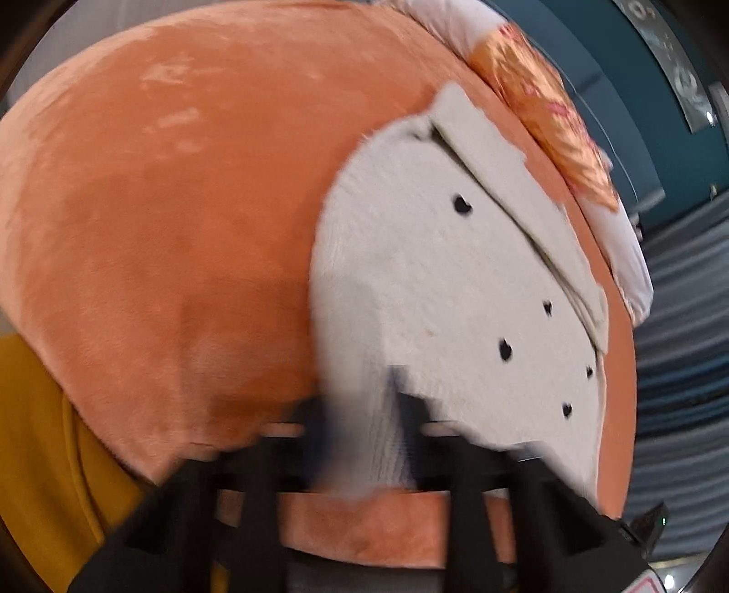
(1) Work out how much farther the gold satin pillow located at 546,119 lies from the camera than the orange bedspread located at 182,205 does.
Solution: I'd say 49.8 centimetres.
(2) Looking at this photo, what's the depth of the cream knitted cardigan located at 455,283?
Solution: The cream knitted cardigan located at 455,283 sits about 19.3 centimetres away.
(3) how far away is the surface at 289,304 from the camera in this shot
Solution: Looks like 13.6 centimetres.
(4) How far back from the lens is the surface at 254,312?
Solution: The depth is 12.5 centimetres.
